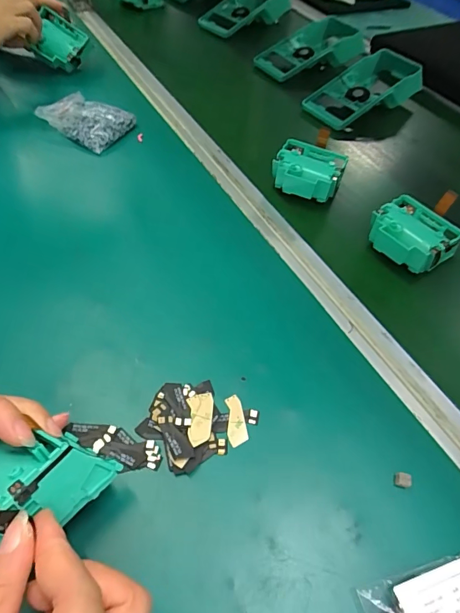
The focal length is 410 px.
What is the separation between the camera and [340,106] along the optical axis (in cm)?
59.8

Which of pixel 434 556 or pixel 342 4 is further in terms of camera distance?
pixel 342 4

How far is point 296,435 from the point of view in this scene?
0.295m

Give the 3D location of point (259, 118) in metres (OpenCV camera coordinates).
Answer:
(0.058, -0.365, 0.795)

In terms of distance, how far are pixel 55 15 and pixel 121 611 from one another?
67.9 cm

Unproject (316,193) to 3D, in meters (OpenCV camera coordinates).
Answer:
(0.094, -0.123, 0.442)

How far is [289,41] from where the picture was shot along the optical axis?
0.649 meters

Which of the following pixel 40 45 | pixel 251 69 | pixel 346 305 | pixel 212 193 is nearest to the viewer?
pixel 346 305

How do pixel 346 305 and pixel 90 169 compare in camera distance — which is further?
pixel 90 169

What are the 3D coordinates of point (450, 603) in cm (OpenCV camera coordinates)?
(12.7, 17.1, 23.6)

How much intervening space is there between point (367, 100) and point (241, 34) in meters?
0.259

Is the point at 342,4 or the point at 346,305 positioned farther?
the point at 342,4

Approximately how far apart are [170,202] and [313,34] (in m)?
0.448

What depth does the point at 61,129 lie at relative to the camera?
1.641 feet

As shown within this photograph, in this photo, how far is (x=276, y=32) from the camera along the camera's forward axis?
0.635 m

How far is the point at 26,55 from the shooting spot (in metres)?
0.612

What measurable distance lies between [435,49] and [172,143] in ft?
1.788

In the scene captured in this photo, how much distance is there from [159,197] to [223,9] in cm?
47.9

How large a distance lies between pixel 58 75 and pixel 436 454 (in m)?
0.669

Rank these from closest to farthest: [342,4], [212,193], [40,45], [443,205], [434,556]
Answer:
1. [434,556]
2. [443,205]
3. [212,193]
4. [40,45]
5. [342,4]

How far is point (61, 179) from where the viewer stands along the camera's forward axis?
0.473 metres

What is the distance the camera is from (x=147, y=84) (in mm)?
590

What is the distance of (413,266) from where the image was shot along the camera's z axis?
0.391 metres
